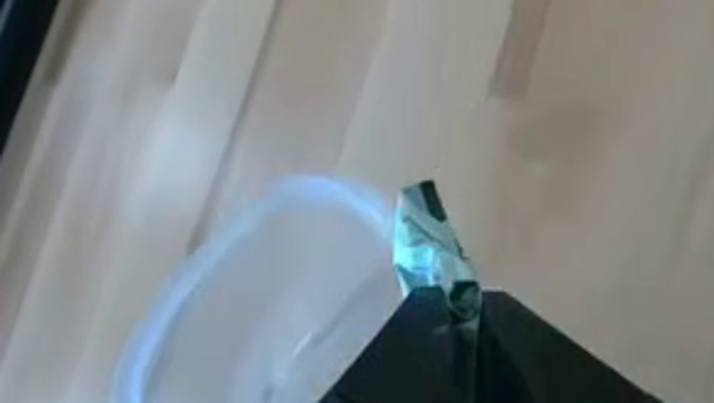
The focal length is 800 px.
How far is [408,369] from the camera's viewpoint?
3.16 inches

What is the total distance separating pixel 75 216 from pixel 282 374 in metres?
0.121

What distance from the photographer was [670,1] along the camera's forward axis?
19.3 centimetres

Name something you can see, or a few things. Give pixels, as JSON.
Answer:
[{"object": "Stevia packet", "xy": [433, 246]}]

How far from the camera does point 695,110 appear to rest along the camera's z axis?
0.599 ft

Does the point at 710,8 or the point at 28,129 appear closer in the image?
the point at 710,8

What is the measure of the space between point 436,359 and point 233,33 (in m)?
0.218

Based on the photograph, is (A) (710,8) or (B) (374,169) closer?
(A) (710,8)

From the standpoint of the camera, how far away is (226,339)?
0.248 metres

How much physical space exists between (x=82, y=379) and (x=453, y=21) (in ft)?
0.575

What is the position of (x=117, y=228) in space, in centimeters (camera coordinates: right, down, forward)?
(-8.6, 1.0, 29.1)

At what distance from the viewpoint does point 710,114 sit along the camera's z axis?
181 mm

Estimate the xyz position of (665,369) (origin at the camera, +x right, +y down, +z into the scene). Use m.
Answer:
(0.068, 0.037, 0.173)

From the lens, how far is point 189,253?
0.878 ft

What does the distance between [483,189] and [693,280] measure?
0.191 ft

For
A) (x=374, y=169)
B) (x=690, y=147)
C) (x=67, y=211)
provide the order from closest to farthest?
(x=690, y=147) → (x=374, y=169) → (x=67, y=211)

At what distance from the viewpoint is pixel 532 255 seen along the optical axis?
7.76 inches

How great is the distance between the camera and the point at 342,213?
0.768 ft
